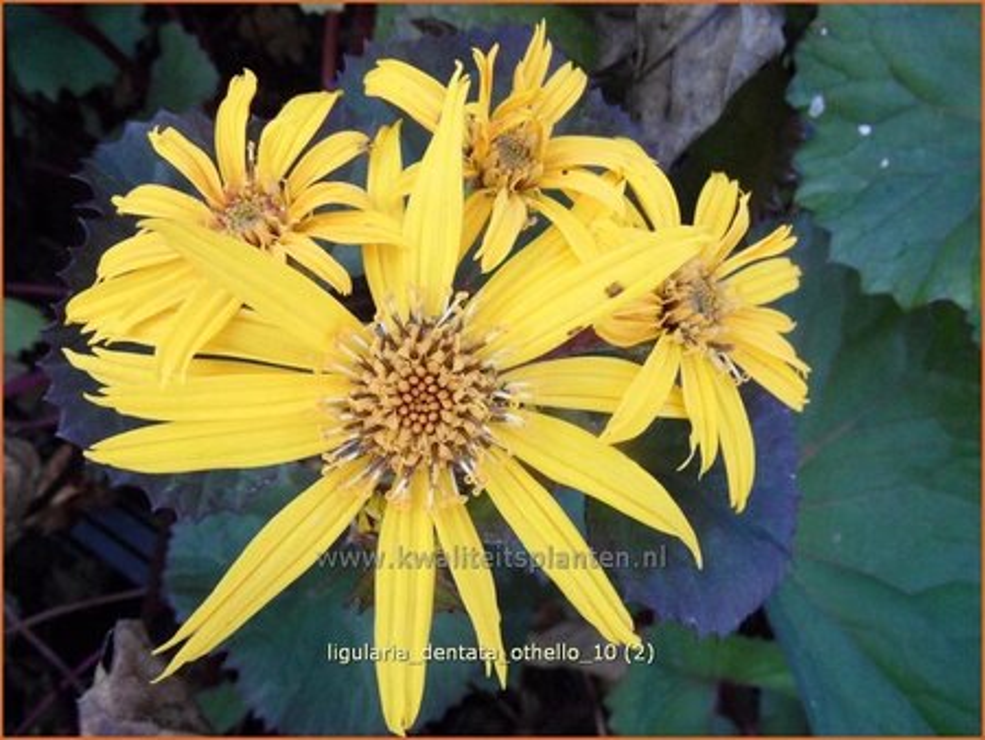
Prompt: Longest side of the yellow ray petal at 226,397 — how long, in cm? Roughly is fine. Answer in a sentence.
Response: I'd guess 3 cm.

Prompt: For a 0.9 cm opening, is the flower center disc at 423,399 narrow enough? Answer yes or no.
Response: No

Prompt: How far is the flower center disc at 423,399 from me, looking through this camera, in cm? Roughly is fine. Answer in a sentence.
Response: The camera is 20 cm from the flower center disc at 423,399.

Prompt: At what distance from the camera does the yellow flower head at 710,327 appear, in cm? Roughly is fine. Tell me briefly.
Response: Maybe 20 cm.

